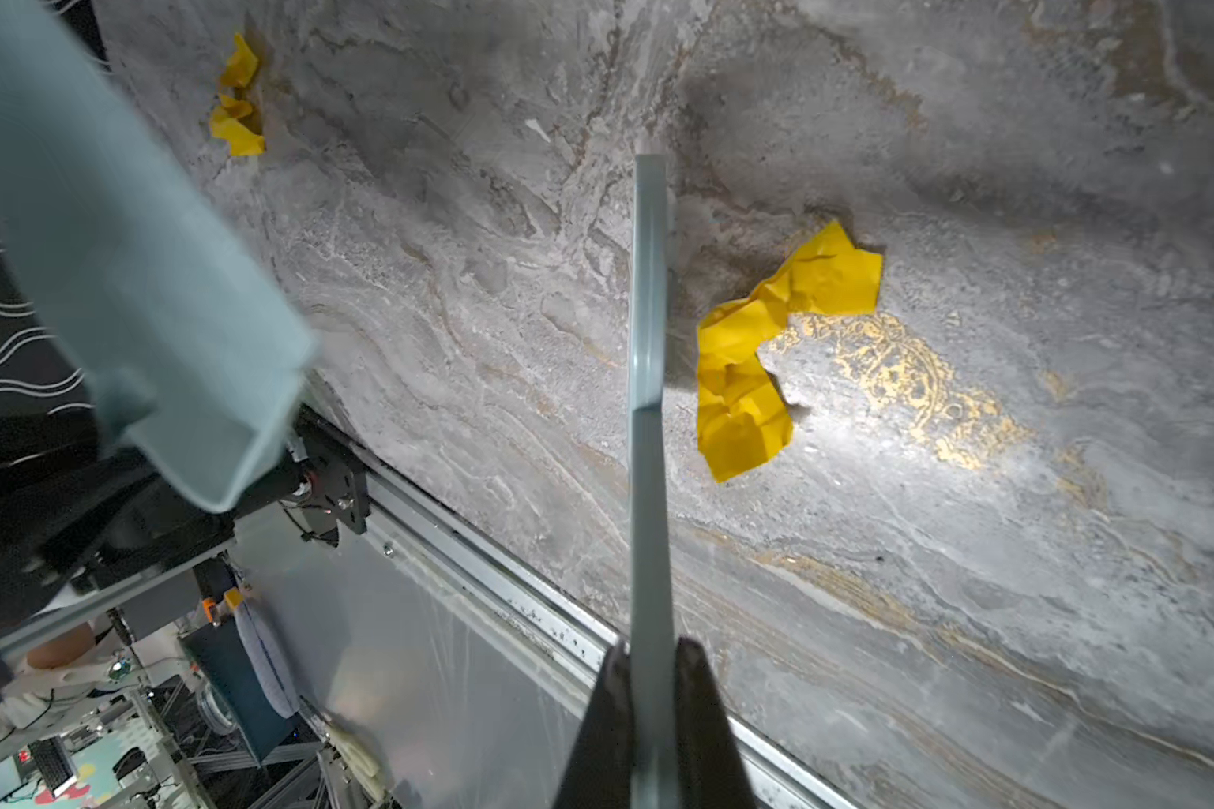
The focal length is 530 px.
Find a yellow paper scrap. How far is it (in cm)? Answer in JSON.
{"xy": [828, 279], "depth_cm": 17.8}
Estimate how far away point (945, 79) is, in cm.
14.6
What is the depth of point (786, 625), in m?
0.23
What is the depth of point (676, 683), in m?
0.08
